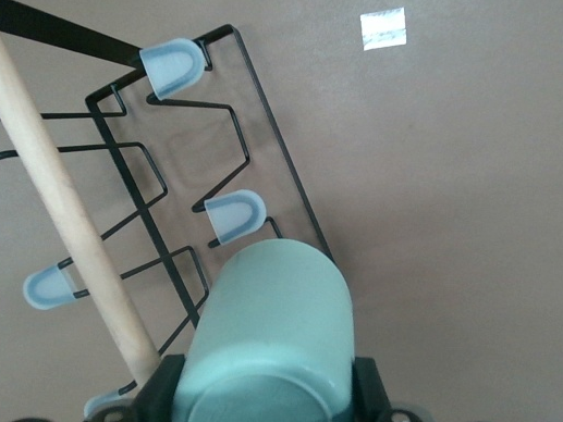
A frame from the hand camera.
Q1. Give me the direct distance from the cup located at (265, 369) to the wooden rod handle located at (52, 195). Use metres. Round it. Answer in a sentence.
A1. The distance separating the cup located at (265, 369) and the wooden rod handle located at (52, 195) is roughly 0.10m.

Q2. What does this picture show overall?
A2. A gripper's-eye view shows a light teal cup near a black wire rack with pale blue tips and a wooden bar, against a plain grey-brown surface.

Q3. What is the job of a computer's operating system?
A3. It manages the computer's hardware and lets other programs run on it.

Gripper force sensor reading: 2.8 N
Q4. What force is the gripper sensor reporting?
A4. 2.8 N

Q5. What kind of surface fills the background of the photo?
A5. A plain grey-brown surface

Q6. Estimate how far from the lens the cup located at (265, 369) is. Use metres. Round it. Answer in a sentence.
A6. Relative to the camera, the cup located at (265, 369) sits at a depth of 0.12m.

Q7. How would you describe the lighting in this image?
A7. The lighting is soft and rather dim, with a small bright patch near the top right.

